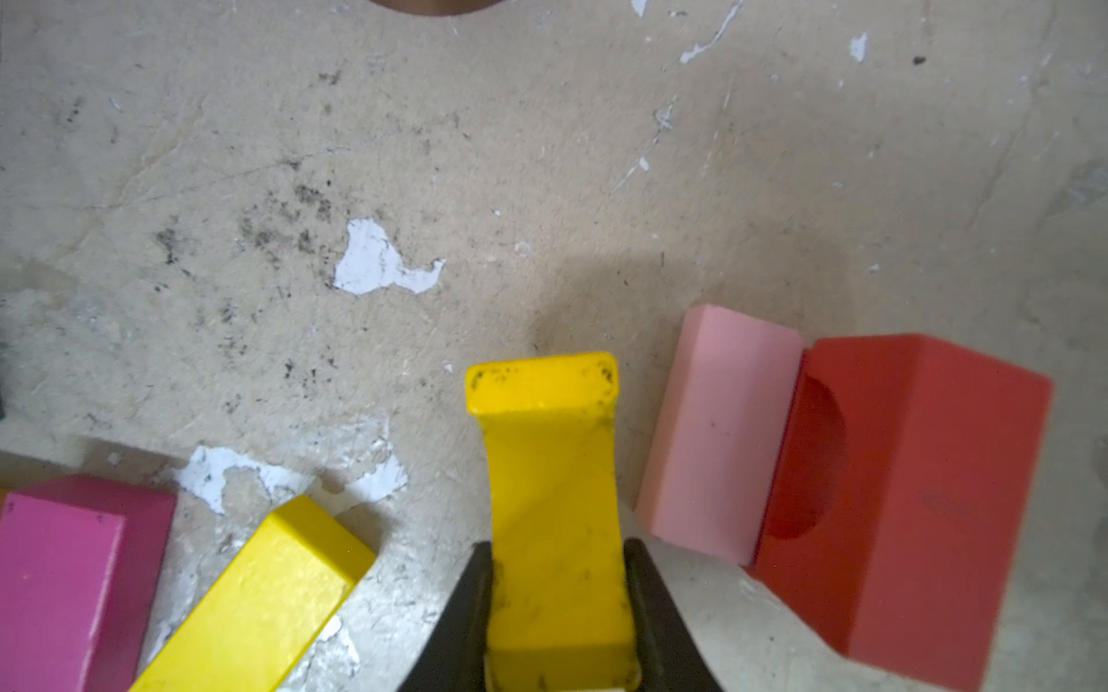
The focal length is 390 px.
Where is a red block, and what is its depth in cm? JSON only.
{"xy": [913, 433], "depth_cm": 7.4}
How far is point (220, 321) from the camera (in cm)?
11.3
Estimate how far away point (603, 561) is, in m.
0.082
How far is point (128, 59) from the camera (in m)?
0.114
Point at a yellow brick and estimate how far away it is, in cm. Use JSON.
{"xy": [255, 623], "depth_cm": 9.8}
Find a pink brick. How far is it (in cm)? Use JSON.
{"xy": [736, 361], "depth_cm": 10.4}
